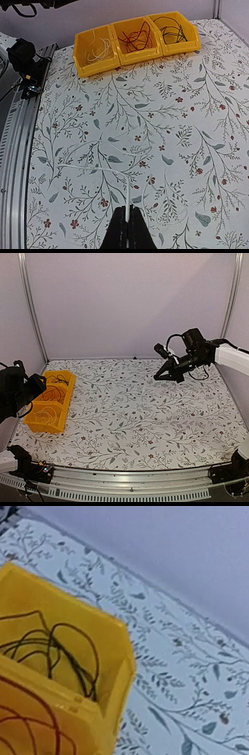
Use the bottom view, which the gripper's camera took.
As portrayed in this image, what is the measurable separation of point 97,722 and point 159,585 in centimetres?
36.6

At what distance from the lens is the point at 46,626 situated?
1.300 ft

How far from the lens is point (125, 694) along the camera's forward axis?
39.3 centimetres

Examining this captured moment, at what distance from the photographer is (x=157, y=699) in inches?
17.97

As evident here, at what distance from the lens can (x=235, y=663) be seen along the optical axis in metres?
0.578

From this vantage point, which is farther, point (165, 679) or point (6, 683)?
point (165, 679)

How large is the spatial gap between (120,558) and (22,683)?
37.4 cm

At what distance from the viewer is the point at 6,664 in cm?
29.5

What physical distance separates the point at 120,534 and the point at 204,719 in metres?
0.314

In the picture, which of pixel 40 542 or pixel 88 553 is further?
pixel 88 553

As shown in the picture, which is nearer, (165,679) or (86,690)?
(86,690)

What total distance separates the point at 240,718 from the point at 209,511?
30.2 cm

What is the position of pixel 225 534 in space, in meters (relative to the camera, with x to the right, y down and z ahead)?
(0.149, -0.146, 0.549)

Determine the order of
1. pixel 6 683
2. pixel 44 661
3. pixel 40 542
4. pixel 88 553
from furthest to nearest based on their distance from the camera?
pixel 88 553, pixel 40 542, pixel 44 661, pixel 6 683

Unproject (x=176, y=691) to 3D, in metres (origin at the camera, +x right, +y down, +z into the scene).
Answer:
(0.066, 0.077, 0.478)

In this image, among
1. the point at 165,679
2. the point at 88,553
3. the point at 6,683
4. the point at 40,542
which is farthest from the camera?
the point at 88,553

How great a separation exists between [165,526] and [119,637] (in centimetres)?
24.6

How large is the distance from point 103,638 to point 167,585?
0.256 metres

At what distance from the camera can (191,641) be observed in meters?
0.560

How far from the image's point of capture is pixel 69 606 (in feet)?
1.255

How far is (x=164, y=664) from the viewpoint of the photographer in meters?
0.501

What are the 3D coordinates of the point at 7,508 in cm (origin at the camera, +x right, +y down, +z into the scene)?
(-19.2, -20.1, 59.0)

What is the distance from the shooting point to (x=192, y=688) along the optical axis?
49.6 cm
